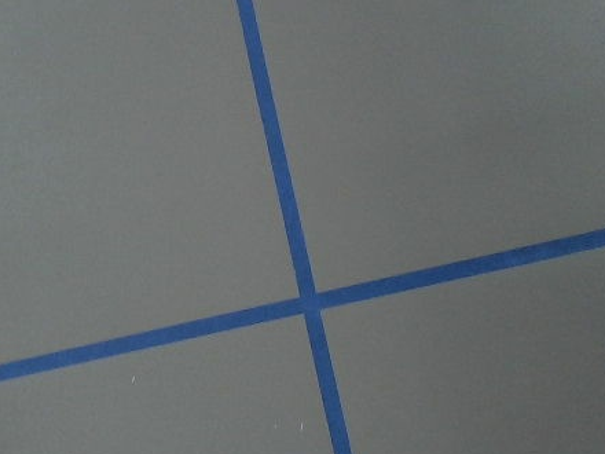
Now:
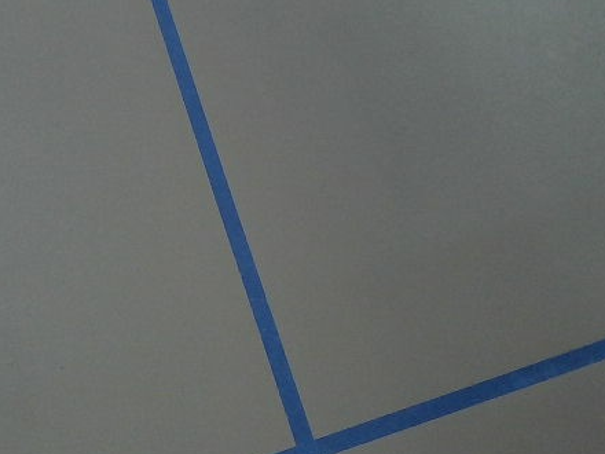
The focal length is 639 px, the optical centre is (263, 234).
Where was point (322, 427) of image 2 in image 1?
[325, 283]
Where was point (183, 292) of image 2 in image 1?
[211, 151]
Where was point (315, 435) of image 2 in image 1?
[318, 289]
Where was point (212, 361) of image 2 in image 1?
[232, 215]
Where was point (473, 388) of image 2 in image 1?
[467, 262]
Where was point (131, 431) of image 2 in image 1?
[154, 269]
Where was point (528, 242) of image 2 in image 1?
[541, 134]
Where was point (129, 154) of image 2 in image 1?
[170, 16]
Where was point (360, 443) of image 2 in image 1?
[358, 300]
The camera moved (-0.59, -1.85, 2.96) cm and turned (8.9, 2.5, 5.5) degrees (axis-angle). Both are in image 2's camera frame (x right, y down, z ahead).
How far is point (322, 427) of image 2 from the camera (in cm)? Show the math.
Same point in image 1: (325, 283)
Lens distortion: small
Corrected for the turn = (325, 283) rotated by (-8.9, -2.5, -5.5) degrees = (307, 379)
Disparity in y = 379 - 427 = -48 px
Pixels from centre = 379 - 234 = 145 px
Depth = (focal length * move down - pixels from centre * move ahead) / disparity = (639 * (-1.85) - 145 * 2.96) / (-48) = (-1182.15 - 429.2) / (-48) = -1611.35 / (-48) = 33.6 cm
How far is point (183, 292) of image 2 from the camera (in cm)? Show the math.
Same point in image 1: (211, 151)
Lens distortion: small
Corrected for the turn = (211, 151) rotated by (-8.9, -2.5, -5.5) degrees = (180, 257)
Disparity in y = 257 - 292 = -35 px
Pixels from centre = 257 - 234 = 23 px
Depth = (focal length * move down - pixels from centre * move ahead) / disparity = (639 * (-1.85) - 23 * 2.96) / (-35) = (-1182.15 - 68.08) / (-35) = -1250.23 / (-35) = 35.7 cm
